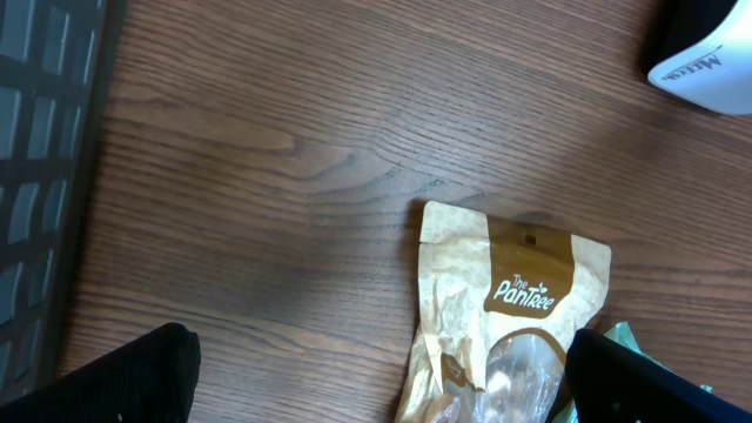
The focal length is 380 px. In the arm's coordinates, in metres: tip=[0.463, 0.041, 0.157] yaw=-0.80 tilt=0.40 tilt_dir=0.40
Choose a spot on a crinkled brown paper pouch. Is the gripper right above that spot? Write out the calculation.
Crinkled brown paper pouch: pixel (505, 307)
Where the gripper would land: (339, 241)
Gap right in the picture ≈ 0.102 m
Gap up in the picture ≈ -0.038 m
Picture right, in the arm's axes = (cos(yaw), sin(yaw)) = (cos(-0.80), sin(-0.80)) = (0.697, -0.717)
Picture up, in the arm's axes = (-sin(yaw), cos(yaw)) = (0.717, 0.697)
Move = gap right · picture right + gap up · picture up = 0.102 · (0.697, -0.717) + (-0.038) · (0.717, 0.697) = (0.044, -0.100) m
Target = tip + move = (0.463, 0.041) + (0.044, -0.100) = (0.507, -0.059) m
Length of the move = √(0.044² + (-0.100)²) = 0.109 m
Lined up (within 0.02 m)? 0.109 ≥ 0.02, so no
